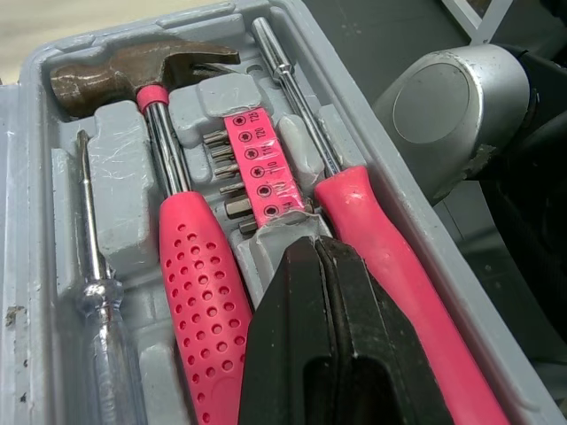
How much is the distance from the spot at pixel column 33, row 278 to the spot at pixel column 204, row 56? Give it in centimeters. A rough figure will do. That's roughly 10 cm.
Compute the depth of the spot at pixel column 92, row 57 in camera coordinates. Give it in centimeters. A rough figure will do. It's about 13 cm away.
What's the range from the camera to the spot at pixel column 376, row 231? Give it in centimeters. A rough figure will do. 10 cm, roughly.
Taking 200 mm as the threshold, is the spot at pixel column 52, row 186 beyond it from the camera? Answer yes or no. no
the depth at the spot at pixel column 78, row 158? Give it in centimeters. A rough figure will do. About 12 cm from the camera.
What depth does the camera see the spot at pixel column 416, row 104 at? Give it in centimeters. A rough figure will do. 25 cm, roughly.
